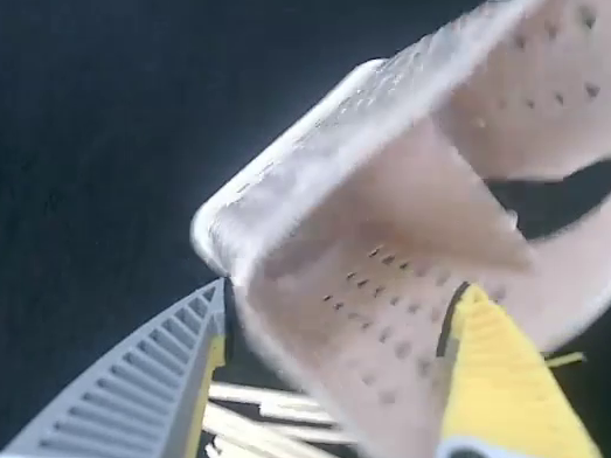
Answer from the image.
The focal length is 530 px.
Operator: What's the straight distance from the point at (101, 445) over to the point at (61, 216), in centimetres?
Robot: 21.4 centimetres.
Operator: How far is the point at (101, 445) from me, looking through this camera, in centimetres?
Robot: 7.9 centimetres.
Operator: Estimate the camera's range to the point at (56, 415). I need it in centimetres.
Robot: 8.3 centimetres.
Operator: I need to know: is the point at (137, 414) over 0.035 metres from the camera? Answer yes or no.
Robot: Yes.
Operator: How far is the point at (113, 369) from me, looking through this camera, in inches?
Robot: 3.8 inches.
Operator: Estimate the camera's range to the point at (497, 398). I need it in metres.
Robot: 0.091 metres.
